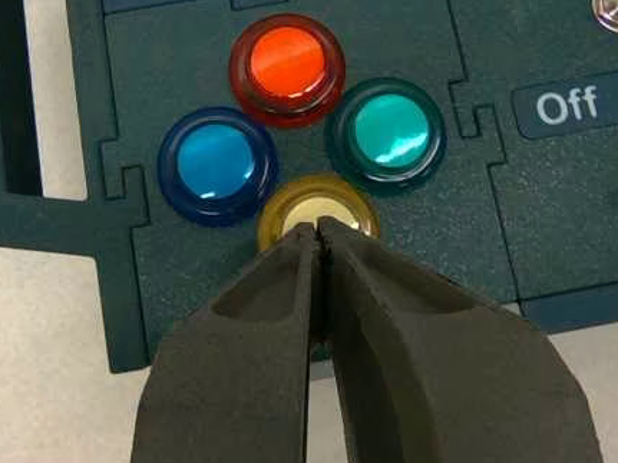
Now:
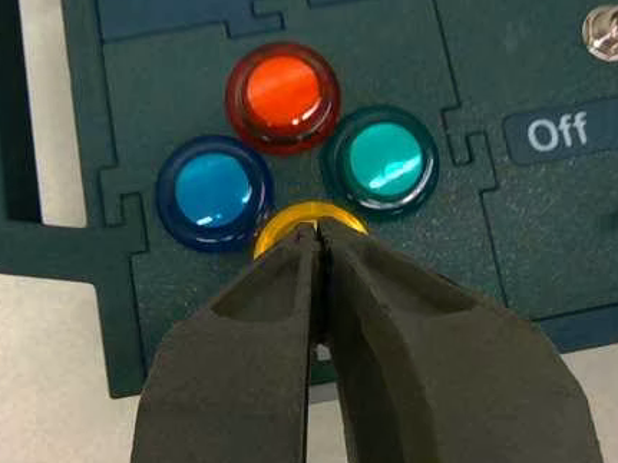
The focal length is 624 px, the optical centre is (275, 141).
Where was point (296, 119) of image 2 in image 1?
[300, 92]
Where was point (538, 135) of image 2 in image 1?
[547, 108]
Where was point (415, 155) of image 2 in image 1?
[422, 128]
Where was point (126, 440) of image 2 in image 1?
[127, 429]
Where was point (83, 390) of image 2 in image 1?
[84, 368]
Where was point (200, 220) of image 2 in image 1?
[202, 192]
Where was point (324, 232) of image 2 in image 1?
on the gripper
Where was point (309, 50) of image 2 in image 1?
[313, 22]
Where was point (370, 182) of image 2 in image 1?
[377, 155]
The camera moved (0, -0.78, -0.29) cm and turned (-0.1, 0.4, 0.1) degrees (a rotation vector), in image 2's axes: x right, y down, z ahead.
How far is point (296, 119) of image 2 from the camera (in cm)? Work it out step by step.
Match in image 1: (300, 92)
Lens distortion: small
Corrected for the turn = (300, 92) rotated by (0.1, -0.4, -0.1) degrees = (296, 91)
Disparity in y = 91 − 119 = -28 px
Pixels from centre = 91 − 141 = -50 px
Depth = (focal length × move down − pixels from centre × move ahead) ÷ disparity = (624 × (-0.78) − (-50) × (-0.29)) ÷ (-28) = (-486.72 − 14.5) ÷ (-28) = -501.22 ÷ (-28) = 17.9 cm
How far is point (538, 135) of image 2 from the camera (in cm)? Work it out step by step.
Match in image 1: (547, 108)
Lens distortion: small
Corrected for the turn = (547, 108) rotated by (0.1, -0.4, -0.1) degrees = (542, 107)
Disparity in y = 107 − 135 = -28 px
Pixels from centre = 107 − 141 = -34 px
Depth = (focal length × move down − pixels from centre × move ahead) ÷ disparity = (624 × (-0.78) − (-34) × (-0.29)) ÷ (-28) = (-486.72 − 9.86) ÷ (-28) = -496.58 ÷ (-28) = 17.7 cm
